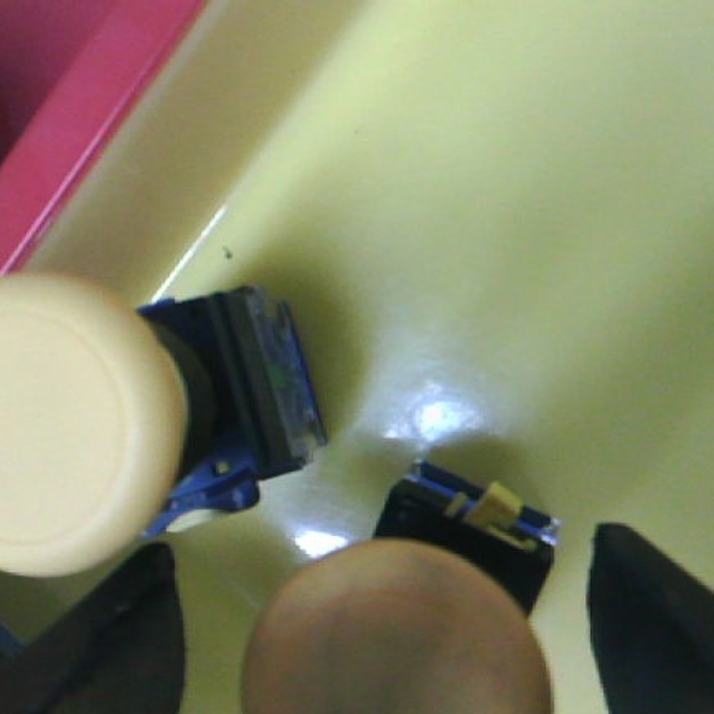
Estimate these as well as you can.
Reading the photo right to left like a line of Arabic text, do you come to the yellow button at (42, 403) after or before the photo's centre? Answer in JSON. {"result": "after"}
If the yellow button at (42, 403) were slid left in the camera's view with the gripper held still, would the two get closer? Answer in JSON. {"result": "no"}
